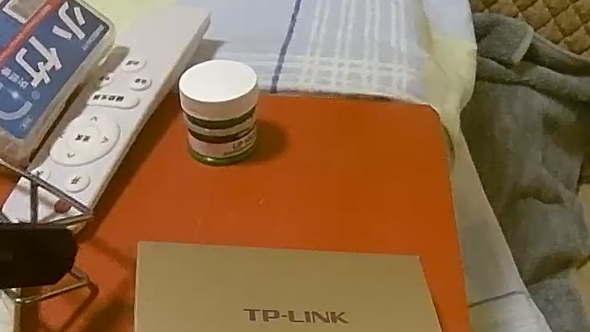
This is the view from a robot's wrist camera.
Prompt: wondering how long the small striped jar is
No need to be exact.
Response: 4 centimetres

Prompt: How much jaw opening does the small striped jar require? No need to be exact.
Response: 3 centimetres

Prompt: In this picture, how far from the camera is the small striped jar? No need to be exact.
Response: 23 centimetres

